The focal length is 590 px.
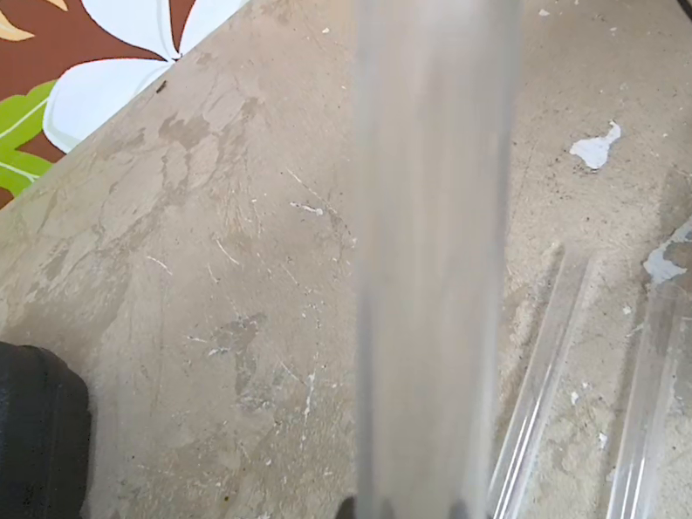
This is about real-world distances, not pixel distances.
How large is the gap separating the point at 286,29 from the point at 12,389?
295 millimetres

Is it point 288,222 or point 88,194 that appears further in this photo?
point 88,194

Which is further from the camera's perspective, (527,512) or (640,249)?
(640,249)

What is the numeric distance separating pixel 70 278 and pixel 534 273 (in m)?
0.309

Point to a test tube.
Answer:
[434, 229]

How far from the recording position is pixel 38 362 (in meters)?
0.335

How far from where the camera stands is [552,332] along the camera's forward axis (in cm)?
27.6

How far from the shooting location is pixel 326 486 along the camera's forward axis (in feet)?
0.950

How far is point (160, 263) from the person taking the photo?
1.306ft

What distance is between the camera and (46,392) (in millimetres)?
328

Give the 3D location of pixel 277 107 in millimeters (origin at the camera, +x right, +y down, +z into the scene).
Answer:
(-47, -103, 422)

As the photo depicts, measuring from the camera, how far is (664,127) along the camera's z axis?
296 mm

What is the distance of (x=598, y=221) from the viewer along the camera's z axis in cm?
29.0

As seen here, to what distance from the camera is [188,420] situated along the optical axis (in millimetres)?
337

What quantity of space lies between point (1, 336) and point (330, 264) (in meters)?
0.234

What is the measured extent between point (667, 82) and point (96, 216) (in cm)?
38.7

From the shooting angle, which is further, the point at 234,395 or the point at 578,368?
the point at 234,395

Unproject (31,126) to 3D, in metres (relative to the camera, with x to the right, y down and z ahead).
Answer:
(-0.243, -0.101, 0.485)
